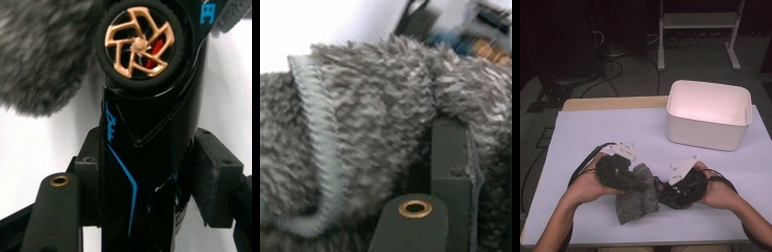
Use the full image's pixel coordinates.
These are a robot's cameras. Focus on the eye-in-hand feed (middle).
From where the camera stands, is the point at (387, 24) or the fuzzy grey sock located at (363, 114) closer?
the fuzzy grey sock located at (363, 114)
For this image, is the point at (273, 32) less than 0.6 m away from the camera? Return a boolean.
true
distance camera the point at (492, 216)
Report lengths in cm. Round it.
9 cm
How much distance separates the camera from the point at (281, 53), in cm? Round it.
25 cm
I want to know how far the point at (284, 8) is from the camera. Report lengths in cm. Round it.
27 cm
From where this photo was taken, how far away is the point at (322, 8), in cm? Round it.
27 cm
